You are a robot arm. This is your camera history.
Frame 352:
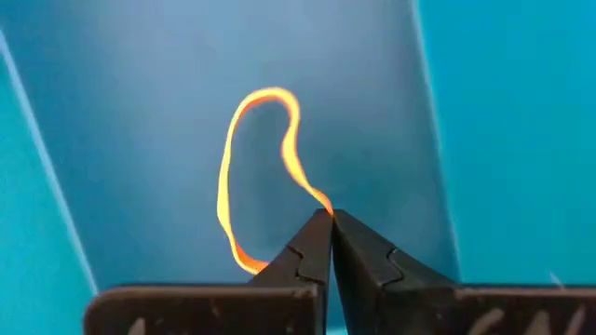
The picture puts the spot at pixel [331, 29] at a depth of 109 mm.
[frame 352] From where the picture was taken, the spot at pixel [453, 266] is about 119 mm away.
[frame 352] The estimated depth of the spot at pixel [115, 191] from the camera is 132 mm.
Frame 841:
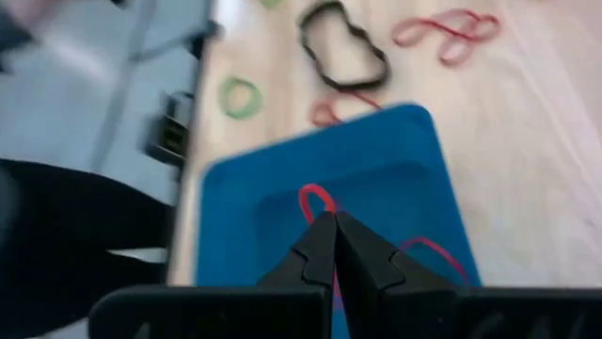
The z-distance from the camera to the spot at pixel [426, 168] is 246 mm.
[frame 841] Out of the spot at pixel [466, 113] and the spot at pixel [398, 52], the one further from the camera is the spot at pixel [398, 52].
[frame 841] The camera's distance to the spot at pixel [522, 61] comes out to 245 mm.
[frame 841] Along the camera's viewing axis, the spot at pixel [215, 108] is 385 mm out.
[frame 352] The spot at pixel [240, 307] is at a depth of 34 mm.
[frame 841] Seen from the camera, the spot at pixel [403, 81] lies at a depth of 285 mm.
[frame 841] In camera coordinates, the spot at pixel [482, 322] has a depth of 35 mm.
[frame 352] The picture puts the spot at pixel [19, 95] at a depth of 130 mm.
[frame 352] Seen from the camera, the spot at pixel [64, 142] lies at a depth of 132 mm.
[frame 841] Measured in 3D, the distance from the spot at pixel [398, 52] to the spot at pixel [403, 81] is 36 mm.
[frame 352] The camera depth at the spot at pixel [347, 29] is 108 mm.
